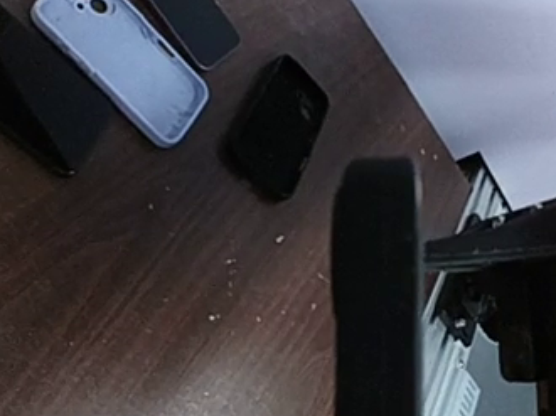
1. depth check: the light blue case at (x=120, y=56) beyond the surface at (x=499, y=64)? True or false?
false
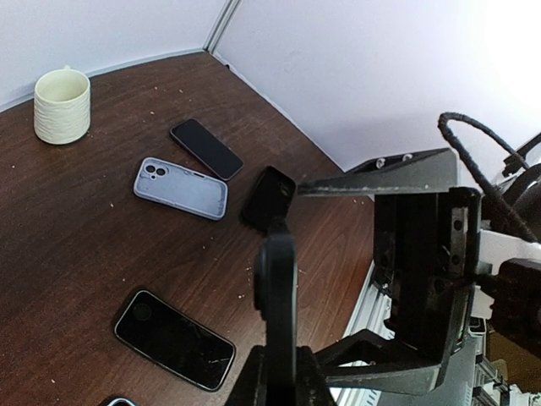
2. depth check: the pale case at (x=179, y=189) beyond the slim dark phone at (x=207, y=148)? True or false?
false
